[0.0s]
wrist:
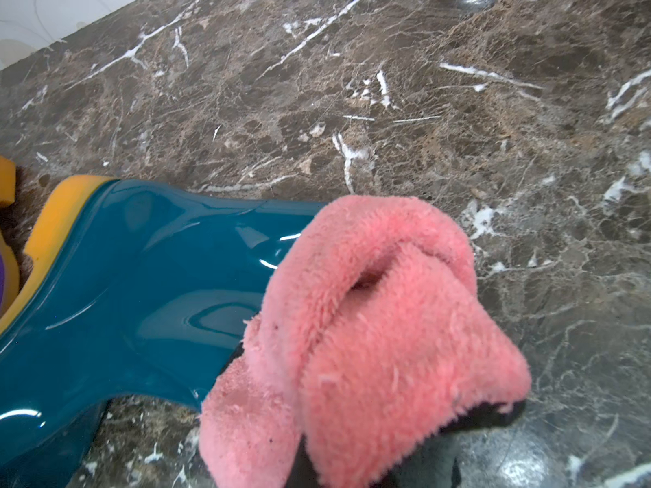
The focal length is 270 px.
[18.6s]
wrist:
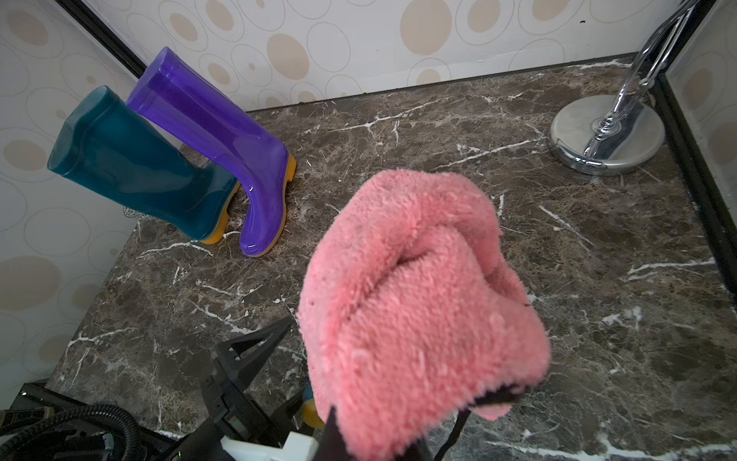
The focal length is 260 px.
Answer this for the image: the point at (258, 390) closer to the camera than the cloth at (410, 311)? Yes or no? no
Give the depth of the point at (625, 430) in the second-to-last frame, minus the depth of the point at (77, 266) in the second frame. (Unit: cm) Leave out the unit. -46.9
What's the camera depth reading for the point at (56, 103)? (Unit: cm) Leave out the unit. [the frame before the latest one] 37.3
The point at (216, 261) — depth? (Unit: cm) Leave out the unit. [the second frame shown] 54.5
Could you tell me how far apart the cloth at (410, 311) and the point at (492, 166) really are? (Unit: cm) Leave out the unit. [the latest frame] 46.3
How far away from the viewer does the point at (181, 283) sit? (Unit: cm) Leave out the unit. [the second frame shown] 54.5
